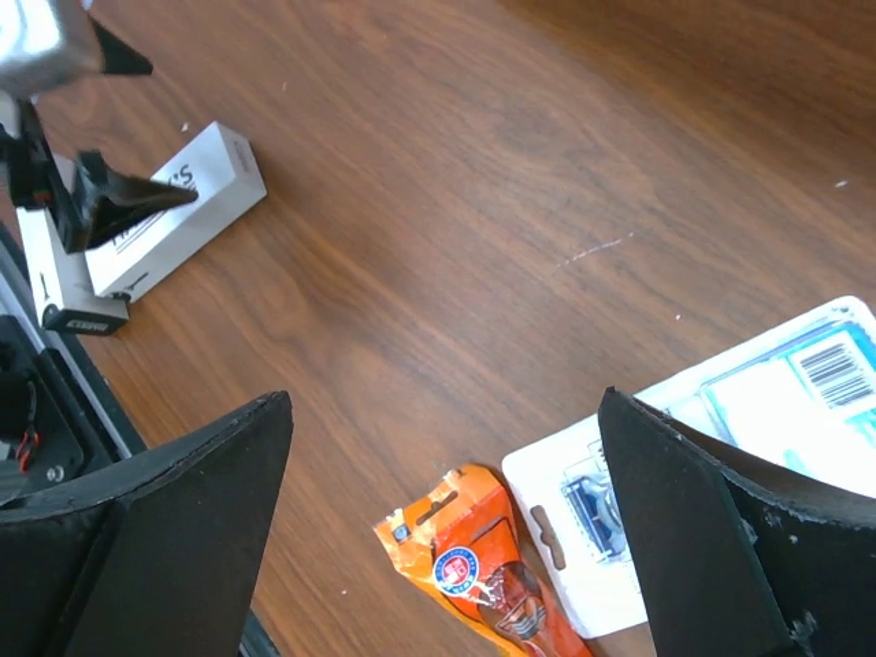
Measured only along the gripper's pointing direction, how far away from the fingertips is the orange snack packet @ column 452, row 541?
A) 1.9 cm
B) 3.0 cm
A) 1.9 cm

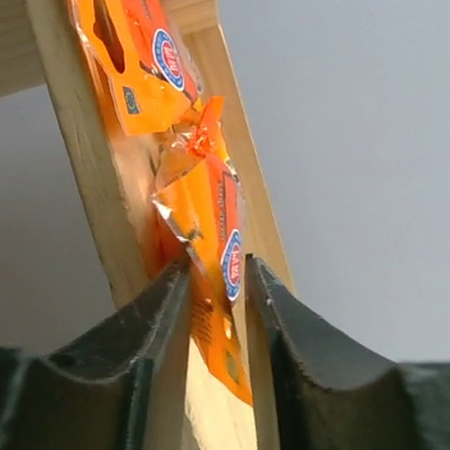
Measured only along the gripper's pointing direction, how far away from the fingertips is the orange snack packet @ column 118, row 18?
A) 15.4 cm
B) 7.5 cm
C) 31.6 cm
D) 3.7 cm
B) 7.5 cm

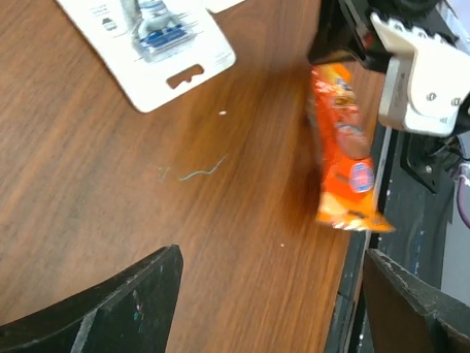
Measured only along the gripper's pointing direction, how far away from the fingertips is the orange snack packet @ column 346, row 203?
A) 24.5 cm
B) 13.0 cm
B) 13.0 cm

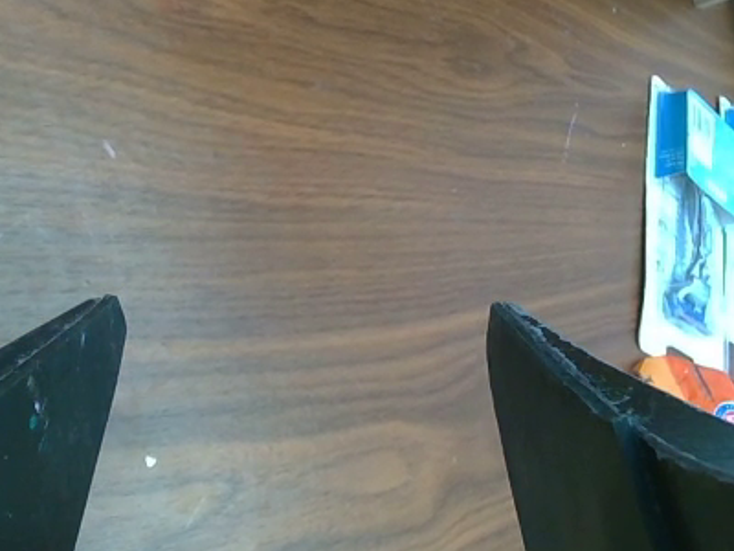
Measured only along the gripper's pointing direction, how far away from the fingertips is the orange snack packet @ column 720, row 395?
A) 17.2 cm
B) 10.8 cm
B) 10.8 cm

